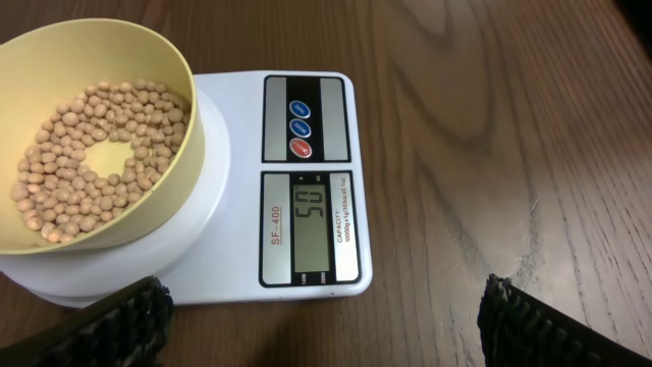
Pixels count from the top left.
- Suppose the bowl at [79, 52] moved straight down the image without any sideways drift. Would it end up in the left half of the frame?
- yes
- Tapping the bowl at [79, 52] on its right edge sends it which way, away from the centre or toward the centre of the image?
- away from the centre
